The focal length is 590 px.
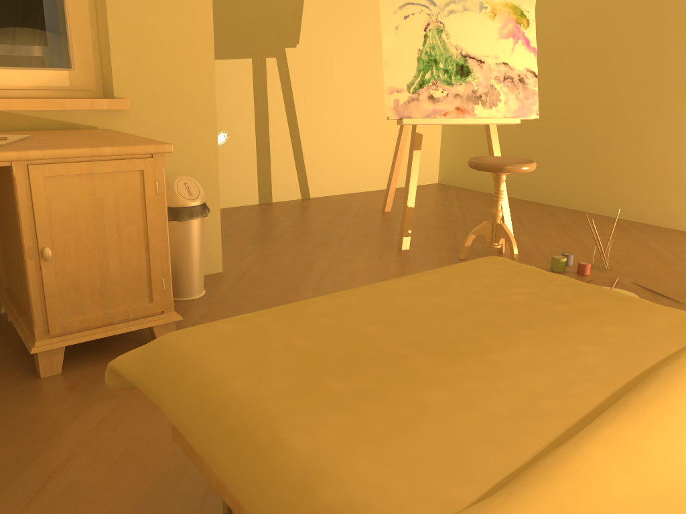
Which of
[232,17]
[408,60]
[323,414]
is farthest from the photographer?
[232,17]

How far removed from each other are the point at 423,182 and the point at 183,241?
11.6 feet

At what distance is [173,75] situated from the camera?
8.52ft

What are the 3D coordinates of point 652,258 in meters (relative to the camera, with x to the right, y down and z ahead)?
(1.77, 0.01, 3.39)

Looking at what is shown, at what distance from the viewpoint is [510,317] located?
52.5 inches

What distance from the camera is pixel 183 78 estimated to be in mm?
2625

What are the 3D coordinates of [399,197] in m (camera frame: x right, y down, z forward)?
(0.48, -0.50, 5.01)

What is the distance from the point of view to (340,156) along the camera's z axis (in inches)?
197

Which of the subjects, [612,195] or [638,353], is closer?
[638,353]

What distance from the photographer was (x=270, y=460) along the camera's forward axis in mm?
844

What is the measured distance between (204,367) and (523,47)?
10.5 ft

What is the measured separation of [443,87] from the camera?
3388 mm

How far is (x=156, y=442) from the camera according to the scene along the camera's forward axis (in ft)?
5.16

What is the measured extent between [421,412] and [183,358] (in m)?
0.46

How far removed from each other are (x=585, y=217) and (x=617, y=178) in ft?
1.21

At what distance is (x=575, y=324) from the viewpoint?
4.28ft

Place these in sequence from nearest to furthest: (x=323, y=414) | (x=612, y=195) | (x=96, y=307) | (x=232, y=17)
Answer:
(x=323, y=414) → (x=96, y=307) → (x=232, y=17) → (x=612, y=195)

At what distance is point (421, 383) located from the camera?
103cm

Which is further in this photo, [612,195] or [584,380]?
[612,195]

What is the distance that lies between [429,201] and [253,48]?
182cm

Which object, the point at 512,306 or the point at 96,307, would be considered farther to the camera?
the point at 96,307

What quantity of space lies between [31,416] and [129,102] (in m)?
1.35

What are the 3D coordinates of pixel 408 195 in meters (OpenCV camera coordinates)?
(0.38, -0.35, 3.42)
